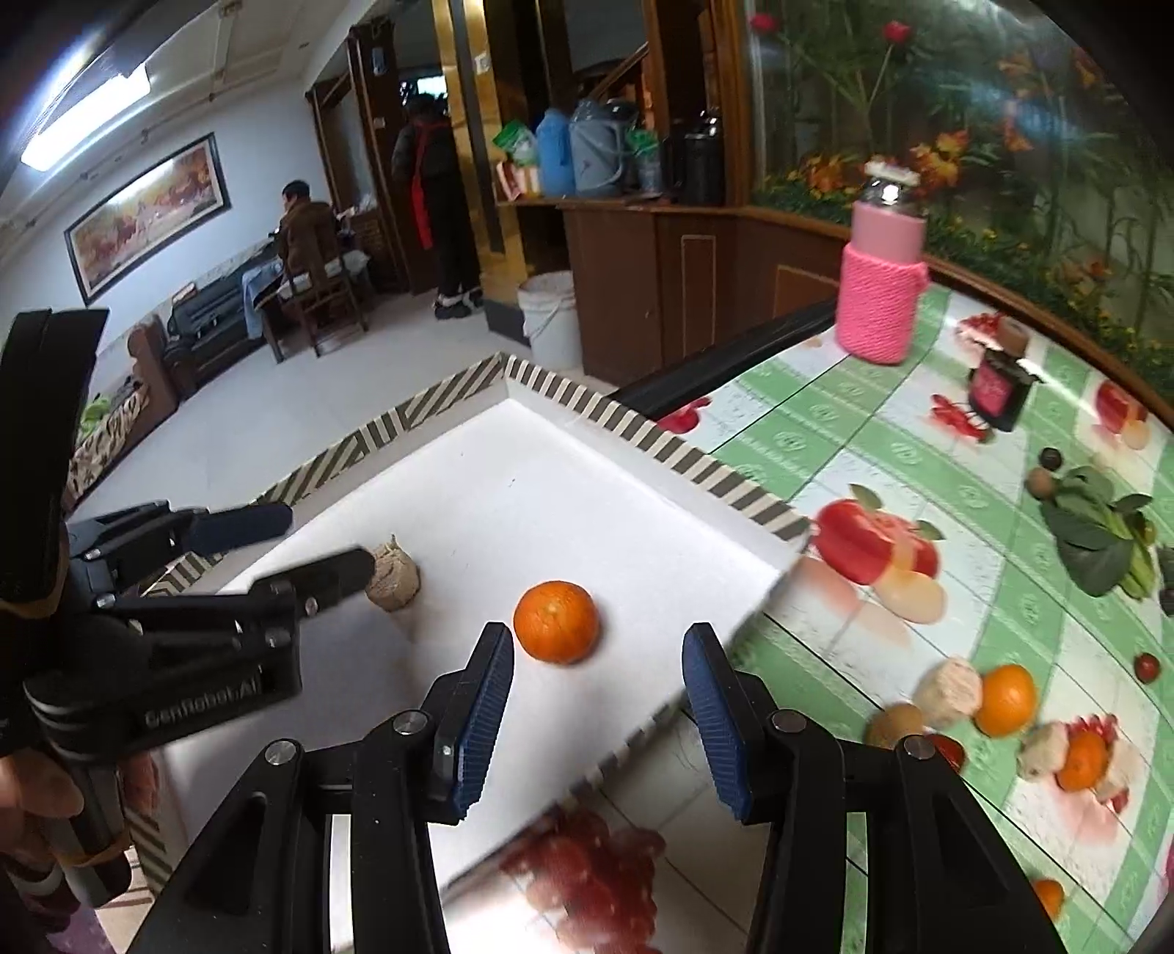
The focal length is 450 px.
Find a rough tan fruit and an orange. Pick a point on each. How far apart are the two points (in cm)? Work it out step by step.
Rough tan fruit: at (393, 574), depth: about 19.4 cm
Orange: at (556, 622), depth: about 16.4 cm
Gap across the image: about 7.9 cm
Depth gap = 19.4 - 16.4 = 3.0 cm
Distance = sqrt(gap across the image^2 + depth gap^2) = sqrt(7.9^2 + 3.0^2) = 8.5 cm
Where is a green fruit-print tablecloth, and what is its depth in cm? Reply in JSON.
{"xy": [808, 434], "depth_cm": 27.9}
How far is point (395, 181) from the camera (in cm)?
243.9
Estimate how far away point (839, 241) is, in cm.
88.7
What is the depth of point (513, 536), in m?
0.23
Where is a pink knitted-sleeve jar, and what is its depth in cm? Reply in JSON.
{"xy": [883, 287], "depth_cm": 28.5}
